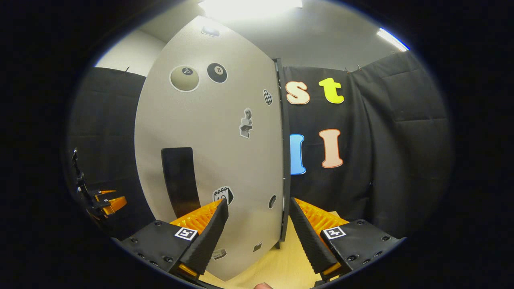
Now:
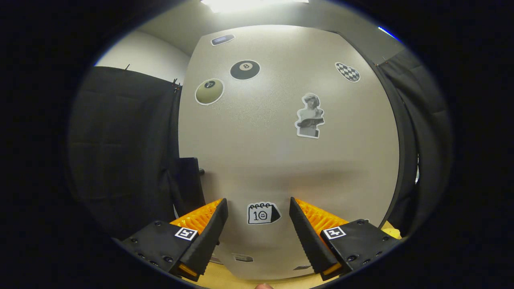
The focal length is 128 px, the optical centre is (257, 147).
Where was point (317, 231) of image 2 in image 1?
on the gripper
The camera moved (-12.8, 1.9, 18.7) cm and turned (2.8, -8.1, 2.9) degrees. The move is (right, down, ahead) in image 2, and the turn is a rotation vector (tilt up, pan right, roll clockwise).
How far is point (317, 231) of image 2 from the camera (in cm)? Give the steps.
Same point in image 1: it moves with the camera, so can't triangulate
Estimated depth ≈ 7.2 cm
